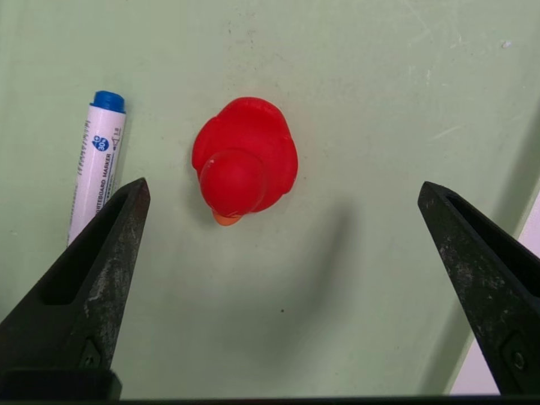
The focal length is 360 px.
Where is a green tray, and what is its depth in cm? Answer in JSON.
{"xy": [348, 315], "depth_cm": 18.0}
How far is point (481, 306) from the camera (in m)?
0.089
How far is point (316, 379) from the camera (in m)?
0.186
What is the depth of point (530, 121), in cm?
15.9
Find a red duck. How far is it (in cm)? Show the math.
Position in the image: (243, 161)
Edges: (222, 110), (266, 207)
Apparent size = √((266 - 222)² + (207 - 110)²) = 107 px
True size ≈ 4.5 cm
Distance from the camera = focal length · true size / apparent size = 360 · 4.5 / 107 = 15.1 cm
